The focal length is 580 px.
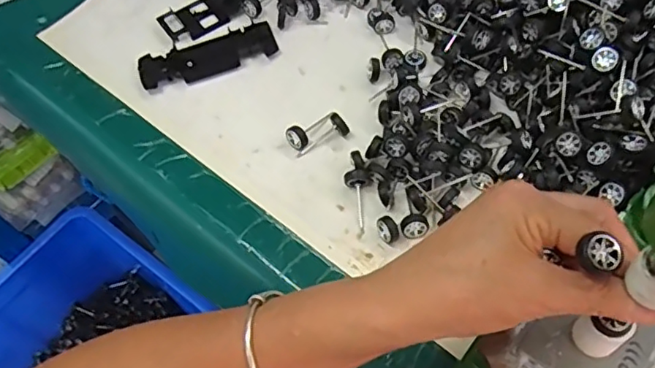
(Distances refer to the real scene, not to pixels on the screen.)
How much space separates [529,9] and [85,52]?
0.405 m

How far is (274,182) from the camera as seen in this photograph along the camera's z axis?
0.468 metres

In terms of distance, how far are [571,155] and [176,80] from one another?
335 millimetres

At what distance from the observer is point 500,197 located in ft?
0.916

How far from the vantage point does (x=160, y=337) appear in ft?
1.013

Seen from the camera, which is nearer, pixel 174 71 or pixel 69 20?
pixel 174 71

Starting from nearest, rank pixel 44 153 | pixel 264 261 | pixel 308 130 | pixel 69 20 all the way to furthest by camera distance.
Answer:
pixel 264 261 → pixel 308 130 → pixel 69 20 → pixel 44 153

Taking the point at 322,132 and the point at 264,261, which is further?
the point at 322,132

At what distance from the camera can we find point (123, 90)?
1.694 feet

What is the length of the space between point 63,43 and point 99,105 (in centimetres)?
10.4

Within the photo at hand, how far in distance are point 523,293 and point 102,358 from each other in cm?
21.9

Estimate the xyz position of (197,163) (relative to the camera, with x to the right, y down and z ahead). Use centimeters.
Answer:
(-10.6, -1.6, 47.8)

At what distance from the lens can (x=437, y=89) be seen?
48.1 cm

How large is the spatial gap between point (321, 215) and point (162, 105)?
18.4 centimetres

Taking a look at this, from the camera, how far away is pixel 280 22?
1.789 feet

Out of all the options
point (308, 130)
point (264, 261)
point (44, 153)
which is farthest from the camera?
point (44, 153)

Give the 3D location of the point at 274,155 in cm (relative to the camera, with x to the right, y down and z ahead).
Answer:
(-4.4, -2.4, 48.2)

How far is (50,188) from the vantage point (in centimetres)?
97.9

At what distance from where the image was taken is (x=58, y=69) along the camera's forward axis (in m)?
0.548

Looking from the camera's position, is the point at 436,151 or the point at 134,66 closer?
the point at 436,151

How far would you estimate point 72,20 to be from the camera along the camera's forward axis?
0.591 metres

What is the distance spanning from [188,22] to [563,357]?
435 mm

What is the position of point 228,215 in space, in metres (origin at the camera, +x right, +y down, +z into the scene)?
(-0.076, 0.024, 0.448)
